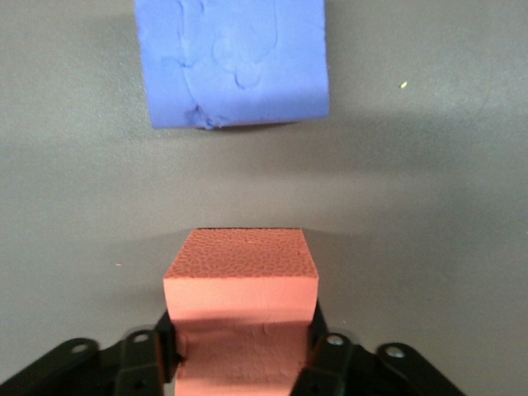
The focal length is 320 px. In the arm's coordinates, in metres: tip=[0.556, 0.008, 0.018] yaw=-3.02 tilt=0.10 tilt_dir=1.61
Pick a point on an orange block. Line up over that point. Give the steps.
Orange block: pixel (241, 310)
Spot straight below the gripper: (246, 322)
Error right in the picture ≈ 0.003 m
Error up in the picture ≈ 0.029 m
Picture right, in the arm's axes = (cos(yaw), sin(yaw)) = (cos(-3.02), sin(-3.02)) = (-0.993, -0.121)
Picture up, in the arm's axes = (-sin(yaw), cos(yaw)) = (0.121, -0.993)
Move = error right × picture right + error up × picture up = 0.003 × (-0.993, -0.121) + 0.029 × (0.121, -0.993) = (0.001, -0.029) m
Goal = tip + move = (0.556, 0.008) + (0.001, -0.029) = (0.557, -0.021) m
Length of the move = √(0.001² + (-0.029)²) = 0.029 m
Lined up to begin with (within 0.02 m)? 0.029 ≥ 0.02, so no
